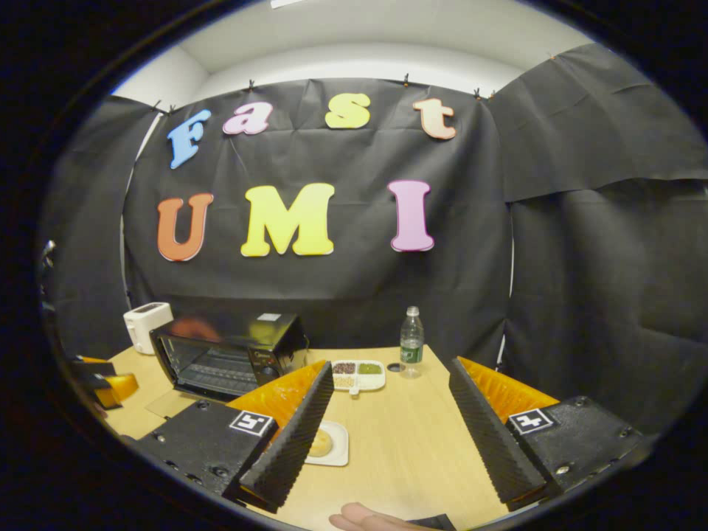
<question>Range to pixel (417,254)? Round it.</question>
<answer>About 84 centimetres.</answer>
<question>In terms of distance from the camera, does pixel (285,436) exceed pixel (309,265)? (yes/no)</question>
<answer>no</answer>
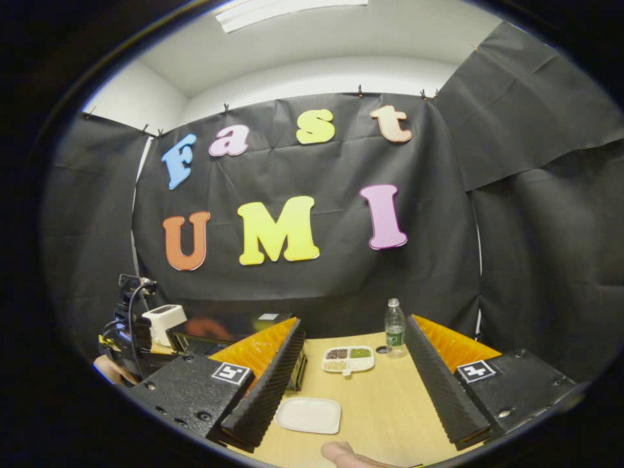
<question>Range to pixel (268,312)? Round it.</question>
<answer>About 82 centimetres.</answer>
